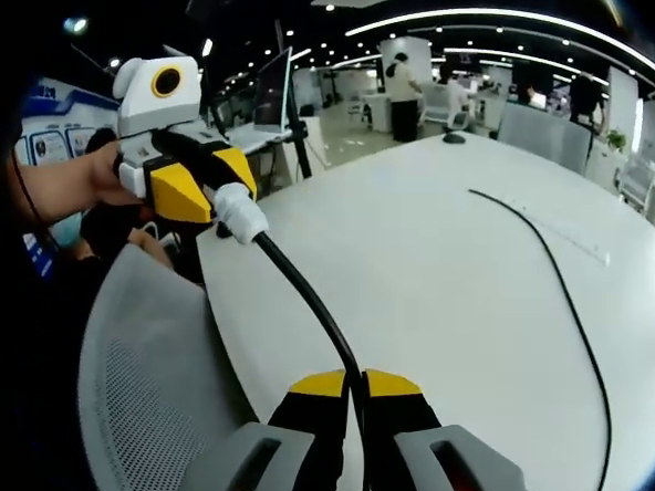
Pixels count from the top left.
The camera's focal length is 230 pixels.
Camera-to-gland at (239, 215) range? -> 10.5 centimetres
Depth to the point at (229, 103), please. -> 448.6 centimetres
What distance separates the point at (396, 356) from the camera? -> 22.4 centimetres
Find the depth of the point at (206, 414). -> 18.3 centimetres
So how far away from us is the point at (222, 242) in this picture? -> 48.0 centimetres
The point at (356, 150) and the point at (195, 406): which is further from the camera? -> the point at (356, 150)
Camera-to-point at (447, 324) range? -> 23.7 centimetres
